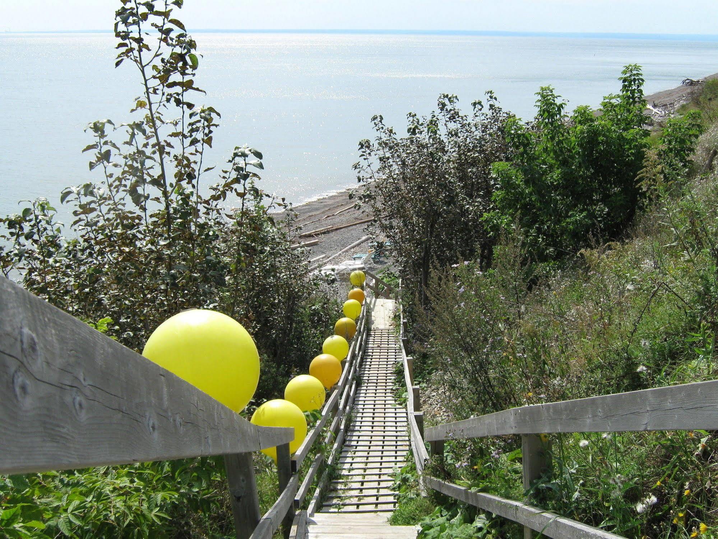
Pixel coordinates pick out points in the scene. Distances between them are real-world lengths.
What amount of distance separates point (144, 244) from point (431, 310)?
24.2 ft

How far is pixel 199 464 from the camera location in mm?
2742

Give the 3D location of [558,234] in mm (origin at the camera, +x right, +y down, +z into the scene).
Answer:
(3641, -642, 10891)

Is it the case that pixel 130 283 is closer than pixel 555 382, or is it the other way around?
pixel 555 382

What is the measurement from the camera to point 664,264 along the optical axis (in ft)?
15.6

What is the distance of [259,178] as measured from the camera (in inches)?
288

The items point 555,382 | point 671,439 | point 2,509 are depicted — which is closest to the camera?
point 2,509

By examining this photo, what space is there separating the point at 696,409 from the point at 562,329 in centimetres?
365

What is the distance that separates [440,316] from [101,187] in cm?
391

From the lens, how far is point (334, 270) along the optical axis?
68.6 ft

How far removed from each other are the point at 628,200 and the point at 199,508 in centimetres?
988

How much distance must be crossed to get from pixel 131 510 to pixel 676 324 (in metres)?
3.44

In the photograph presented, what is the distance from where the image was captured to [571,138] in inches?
441

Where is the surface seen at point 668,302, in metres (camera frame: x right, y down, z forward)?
(2.21, 0.24, 4.27)

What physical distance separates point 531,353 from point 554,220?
6.52 m

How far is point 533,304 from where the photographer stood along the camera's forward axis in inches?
249

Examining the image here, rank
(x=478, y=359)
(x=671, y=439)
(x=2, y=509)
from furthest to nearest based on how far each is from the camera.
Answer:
(x=478, y=359), (x=671, y=439), (x=2, y=509)

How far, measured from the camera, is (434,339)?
810 cm

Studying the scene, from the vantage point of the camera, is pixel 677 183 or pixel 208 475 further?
pixel 677 183

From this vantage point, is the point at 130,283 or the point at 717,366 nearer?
the point at 717,366

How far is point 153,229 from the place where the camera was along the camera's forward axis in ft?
22.2

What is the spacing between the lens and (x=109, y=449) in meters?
0.89

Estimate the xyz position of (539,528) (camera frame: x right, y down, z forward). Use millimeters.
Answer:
(736, 1056, 2439)
